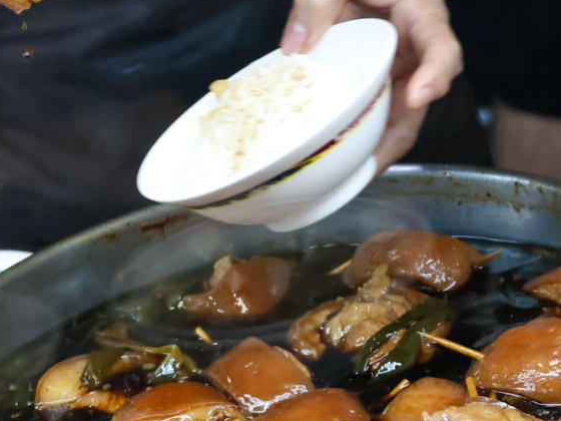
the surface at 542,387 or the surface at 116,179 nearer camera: The surface at 542,387.
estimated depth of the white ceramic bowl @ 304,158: 62.4 cm.
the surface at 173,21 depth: 88.2 cm.
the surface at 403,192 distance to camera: 77.5 cm.
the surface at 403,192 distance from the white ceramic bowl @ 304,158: 16.4 cm.
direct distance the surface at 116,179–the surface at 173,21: 10.3 cm.
